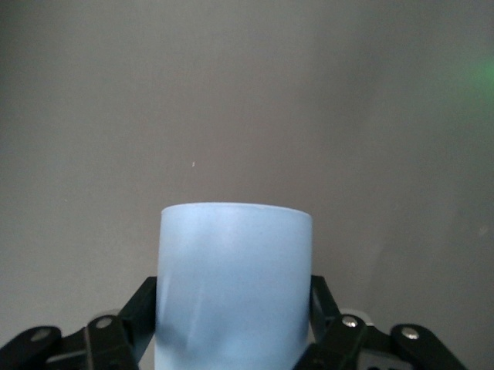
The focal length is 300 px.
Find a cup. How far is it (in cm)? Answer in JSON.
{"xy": [234, 290], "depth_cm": 10.6}
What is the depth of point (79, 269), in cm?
48.3
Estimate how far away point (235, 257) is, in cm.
10.8
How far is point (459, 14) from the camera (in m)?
0.466
